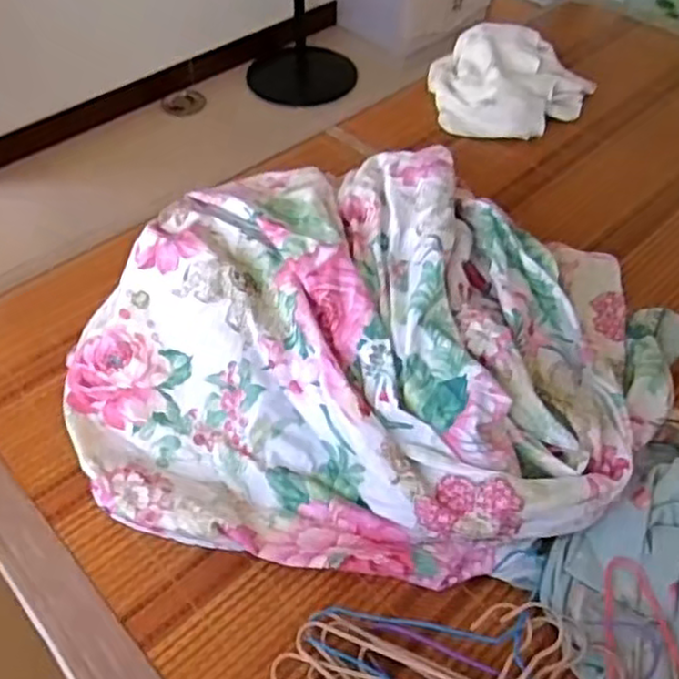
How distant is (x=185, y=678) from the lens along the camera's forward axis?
29.54 inches

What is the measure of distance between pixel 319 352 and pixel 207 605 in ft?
1.021

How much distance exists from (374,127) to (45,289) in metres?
0.689

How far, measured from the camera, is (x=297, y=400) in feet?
2.806

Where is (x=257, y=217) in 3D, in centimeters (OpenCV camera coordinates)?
(-11.0, -16.3, 95.6)

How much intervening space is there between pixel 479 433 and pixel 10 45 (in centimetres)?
190.1

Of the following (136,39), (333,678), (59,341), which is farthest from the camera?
(136,39)

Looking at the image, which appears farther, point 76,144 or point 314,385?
point 76,144

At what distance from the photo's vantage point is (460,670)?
0.759m

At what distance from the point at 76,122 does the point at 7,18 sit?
34.5 centimetres

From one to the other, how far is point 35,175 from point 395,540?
187.4cm

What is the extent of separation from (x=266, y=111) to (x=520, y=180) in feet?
4.517

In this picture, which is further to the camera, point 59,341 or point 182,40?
point 182,40

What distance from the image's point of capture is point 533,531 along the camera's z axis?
2.593 ft

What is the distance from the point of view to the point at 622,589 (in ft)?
2.580

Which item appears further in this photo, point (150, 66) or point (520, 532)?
point (150, 66)

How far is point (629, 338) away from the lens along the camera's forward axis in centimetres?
100.4

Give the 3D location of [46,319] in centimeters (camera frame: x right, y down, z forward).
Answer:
(-43.8, -3.1, 107.3)

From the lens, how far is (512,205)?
126.2 cm

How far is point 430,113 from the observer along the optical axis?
140.2 centimetres

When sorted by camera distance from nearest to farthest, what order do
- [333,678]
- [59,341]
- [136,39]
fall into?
1. [333,678]
2. [59,341]
3. [136,39]

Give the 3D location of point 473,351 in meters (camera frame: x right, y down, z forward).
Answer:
(0.161, 0.015, 0.860)

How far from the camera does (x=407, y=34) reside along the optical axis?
252.5 centimetres
